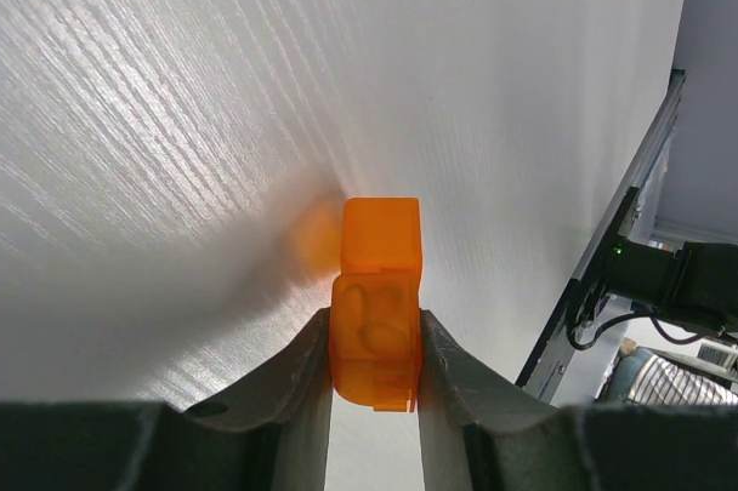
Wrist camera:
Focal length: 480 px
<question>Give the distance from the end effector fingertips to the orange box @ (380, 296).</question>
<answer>About 0.026 m from the orange box @ (380, 296).</answer>
